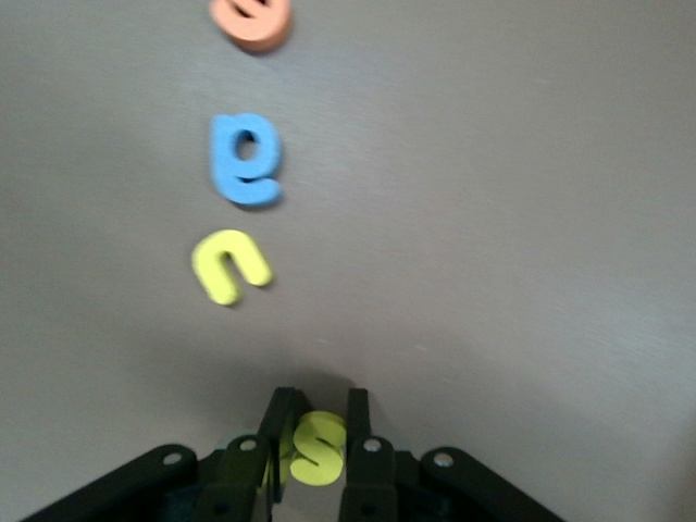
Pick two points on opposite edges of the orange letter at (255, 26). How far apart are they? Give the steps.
Actual size ≈ 2.6 cm
Endpoints: (219, 26), (290, 26)
Size in the image = 290 - 219 = 71 px
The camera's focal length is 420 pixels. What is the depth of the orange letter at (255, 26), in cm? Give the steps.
Distance = focal length * actual size / size in the image = 420 * 2.6 / 71 = 15.4 cm
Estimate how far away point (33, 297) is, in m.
0.16
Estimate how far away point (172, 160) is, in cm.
16.1
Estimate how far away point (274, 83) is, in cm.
16.1
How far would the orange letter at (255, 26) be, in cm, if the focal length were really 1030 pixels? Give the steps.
Distance = focal length * actual size / size in the image = 1030 * 2.6 / 71 = 37.7 cm
